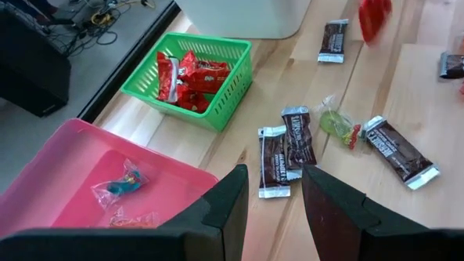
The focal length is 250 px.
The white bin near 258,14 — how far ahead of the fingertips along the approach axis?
Approx. 27.7 cm.

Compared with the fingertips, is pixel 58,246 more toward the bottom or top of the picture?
Bottom.

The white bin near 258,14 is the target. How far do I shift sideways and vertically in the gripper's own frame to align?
Left: 0.3 cm, up: 8.6 cm.

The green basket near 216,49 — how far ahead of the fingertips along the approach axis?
Approx. 25.7 cm.

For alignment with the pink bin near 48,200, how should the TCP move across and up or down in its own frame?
Left: 27.1 cm, down: 13.7 cm.

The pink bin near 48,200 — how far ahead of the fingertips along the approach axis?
Approx. 17.2 cm.

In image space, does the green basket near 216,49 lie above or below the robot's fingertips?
Above.

